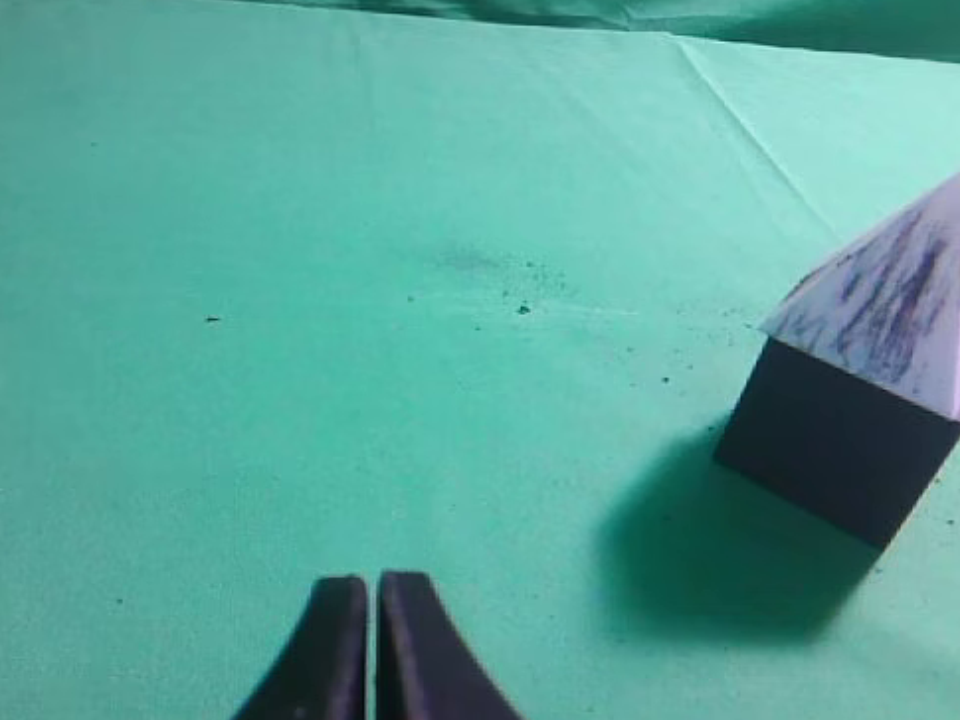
Along the tool axis, the pale lilac-white square pyramid sits beyond the tool tip by 19.3 cm.
To line the gripper up with the pale lilac-white square pyramid, it needs to move 16.2 cm right.
